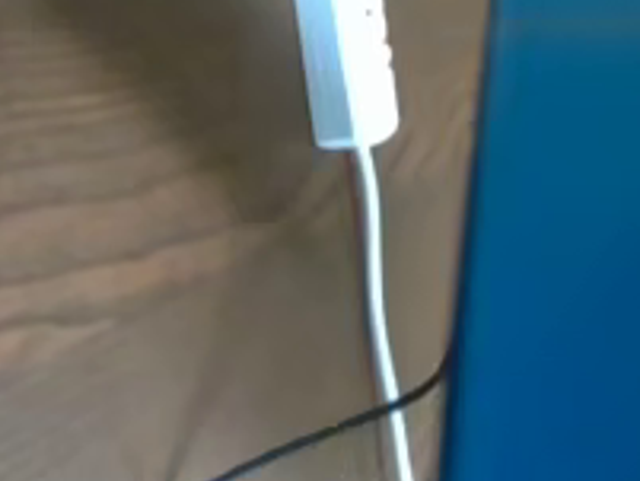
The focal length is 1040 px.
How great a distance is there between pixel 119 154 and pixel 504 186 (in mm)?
376

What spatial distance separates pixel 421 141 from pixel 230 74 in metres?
0.21

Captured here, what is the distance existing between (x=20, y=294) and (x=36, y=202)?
0.03 meters

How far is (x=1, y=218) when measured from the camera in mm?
381

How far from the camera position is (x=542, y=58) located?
0.251 ft

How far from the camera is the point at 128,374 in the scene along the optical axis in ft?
1.42

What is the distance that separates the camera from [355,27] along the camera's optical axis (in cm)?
55.5

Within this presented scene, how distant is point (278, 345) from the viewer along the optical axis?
0.53 metres

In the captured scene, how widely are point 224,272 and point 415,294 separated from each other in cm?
20.4

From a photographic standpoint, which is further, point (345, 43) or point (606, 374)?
point (345, 43)

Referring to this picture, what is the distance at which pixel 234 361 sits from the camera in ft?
1.62

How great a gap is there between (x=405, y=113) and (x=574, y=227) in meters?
0.61

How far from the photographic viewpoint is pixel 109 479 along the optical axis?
0.42 meters

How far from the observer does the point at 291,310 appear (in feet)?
1.77

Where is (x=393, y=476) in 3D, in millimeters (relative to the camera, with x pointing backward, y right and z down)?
(-626, 46, 139)

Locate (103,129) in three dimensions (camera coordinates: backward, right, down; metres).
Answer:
(-0.425, -0.080, -0.044)

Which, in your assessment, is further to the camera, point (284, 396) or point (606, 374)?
point (284, 396)

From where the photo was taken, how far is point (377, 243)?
60.3 centimetres

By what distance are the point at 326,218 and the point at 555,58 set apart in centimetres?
49.4

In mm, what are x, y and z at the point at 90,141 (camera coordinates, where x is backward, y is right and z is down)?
(-420, -84, -38)
